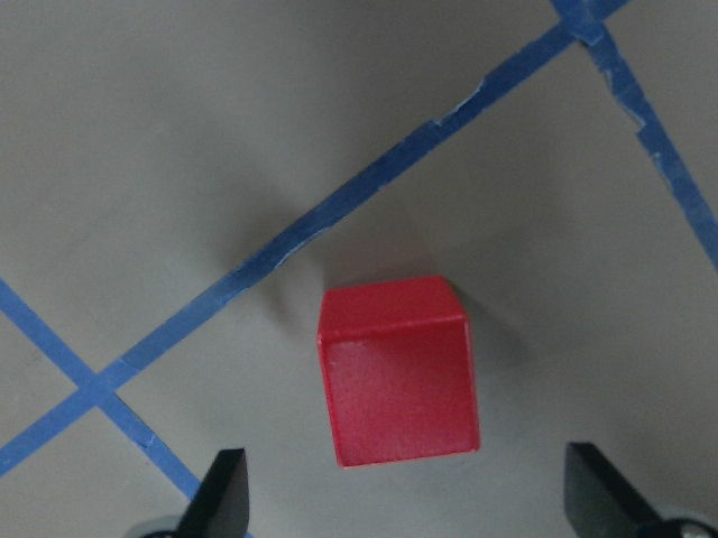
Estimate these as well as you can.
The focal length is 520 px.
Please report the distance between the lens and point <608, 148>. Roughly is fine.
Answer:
20 cm.
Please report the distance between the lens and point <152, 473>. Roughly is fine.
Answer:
23 cm.
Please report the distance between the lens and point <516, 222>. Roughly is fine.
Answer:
20 cm.
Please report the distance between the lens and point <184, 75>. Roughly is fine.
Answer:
19 cm.
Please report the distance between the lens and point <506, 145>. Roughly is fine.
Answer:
20 cm.
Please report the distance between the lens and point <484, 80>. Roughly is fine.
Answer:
19 cm.
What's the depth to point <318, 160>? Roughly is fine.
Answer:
20 cm.
